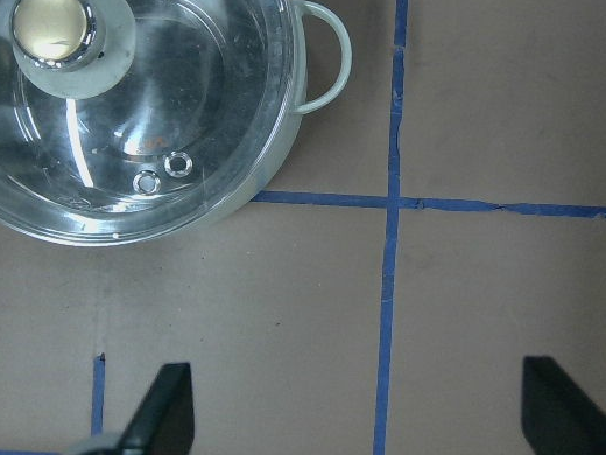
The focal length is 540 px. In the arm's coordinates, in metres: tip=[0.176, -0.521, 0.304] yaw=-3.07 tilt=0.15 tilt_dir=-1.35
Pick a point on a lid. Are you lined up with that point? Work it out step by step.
Lid: pixel (115, 34)
Going straight down, the gripper lands at: (338, 262)
Gap right in the image ≈ -0.124 m
Gap up in the image ≈ 0.146 m
Image right, in the arm's axes = (cos(yaw), sin(yaw)) = (cos(-3.07), sin(-3.07)) = (-0.997, -0.072)
Image up, in the arm's axes = (-sin(yaw), cos(yaw)) = (0.072, -0.997)
Move = gap right · image right + gap up · image up = -0.124 · (-0.997, -0.072) + 0.146 · (0.072, -0.997) = (0.134, -0.137) m
Goal = tip + move = (0.176, -0.521) + (0.134, -0.137) = (0.310, -0.658) m
Length of the move = √(0.134² + (-0.137)²) = 0.192 m
Lined up (within 0.02 m)? 0.192 ≥ 0.02, so no
